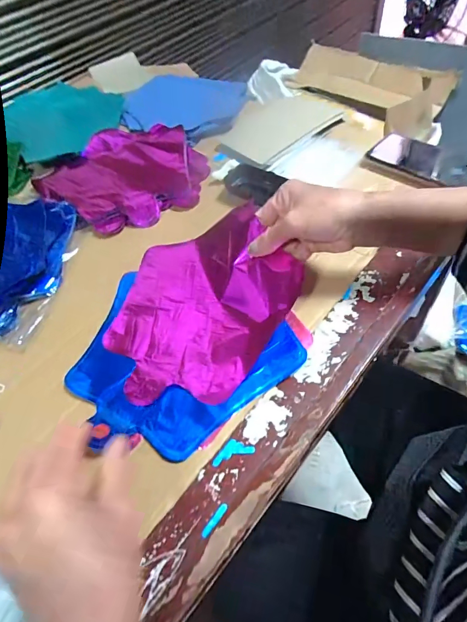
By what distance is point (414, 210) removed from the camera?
0.326 meters

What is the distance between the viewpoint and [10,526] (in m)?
0.219

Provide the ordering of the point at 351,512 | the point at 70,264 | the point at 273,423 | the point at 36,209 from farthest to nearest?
the point at 351,512
the point at 36,209
the point at 70,264
the point at 273,423

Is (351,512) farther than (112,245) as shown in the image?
Yes

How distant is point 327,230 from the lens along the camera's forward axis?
13.72 inches

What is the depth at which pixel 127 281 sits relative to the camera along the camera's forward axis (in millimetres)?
461

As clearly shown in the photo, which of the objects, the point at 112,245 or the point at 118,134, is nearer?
the point at 112,245

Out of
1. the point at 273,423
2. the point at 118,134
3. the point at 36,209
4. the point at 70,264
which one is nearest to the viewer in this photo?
the point at 273,423

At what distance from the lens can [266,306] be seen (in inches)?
14.97

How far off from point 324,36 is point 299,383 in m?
2.048

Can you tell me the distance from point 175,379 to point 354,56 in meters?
1.067

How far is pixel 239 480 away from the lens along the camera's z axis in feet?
1.006

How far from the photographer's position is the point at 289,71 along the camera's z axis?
3.398 feet

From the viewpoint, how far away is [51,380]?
38.5 cm

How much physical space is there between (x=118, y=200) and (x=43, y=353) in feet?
0.817

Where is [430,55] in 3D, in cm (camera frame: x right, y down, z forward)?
(49.2, -64.0, 90.5)

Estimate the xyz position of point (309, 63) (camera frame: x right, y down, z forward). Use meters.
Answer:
(0.220, -0.716, 1.044)

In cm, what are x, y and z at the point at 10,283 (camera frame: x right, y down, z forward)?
(-28.0, -3.4, 45.3)

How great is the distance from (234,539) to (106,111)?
0.783 meters

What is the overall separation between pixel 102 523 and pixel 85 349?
22.2 cm

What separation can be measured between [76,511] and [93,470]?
3.24 inches

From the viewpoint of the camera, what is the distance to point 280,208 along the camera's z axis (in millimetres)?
381

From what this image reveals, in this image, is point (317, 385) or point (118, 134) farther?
point (118, 134)
